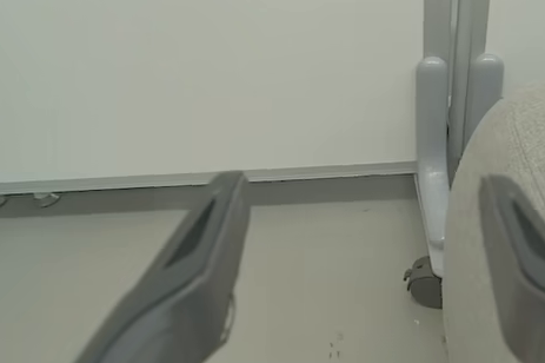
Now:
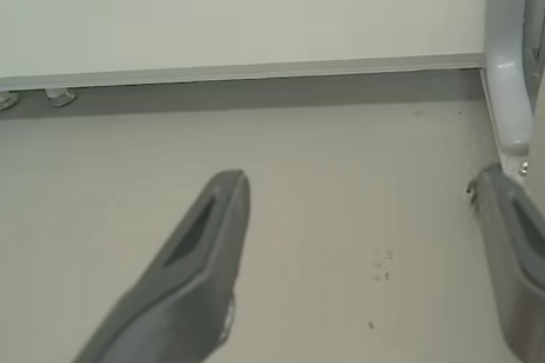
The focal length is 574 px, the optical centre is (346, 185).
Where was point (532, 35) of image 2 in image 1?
[454, 149]
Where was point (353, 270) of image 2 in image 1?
[311, 349]
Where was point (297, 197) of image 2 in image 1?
[261, 286]
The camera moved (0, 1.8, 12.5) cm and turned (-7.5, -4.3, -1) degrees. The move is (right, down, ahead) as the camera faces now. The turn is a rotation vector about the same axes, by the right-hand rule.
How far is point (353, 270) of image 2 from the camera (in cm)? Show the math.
In image 1: (311, 349)
Lens distortion: small
Corrected for the turn = (311, 349) rotated by (7.5, 4.3, 1) degrees = (352, 270)
Parallax in x = 352 - 353 = -1 px, too small to triangulate
Depth by eye ~ 58.2 cm
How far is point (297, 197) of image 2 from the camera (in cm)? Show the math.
In image 1: (261, 286)
Lens distortion: small
Corrected for the turn = (261, 286) rotated by (7.5, 4.3, 1) degrees = (304, 208)
Parallax in y = 208 - 197 = 11 px
Pixels from centre = 208 - 185 = 23 px
Depth = (focal length * move down - pixels from centre * move ahead) / parallax = (574 * 1.8 - 23 * 12.5) / 11 = (1033.2 - 287.5) / 11 = 745.7 / 11 = 67.8 cm
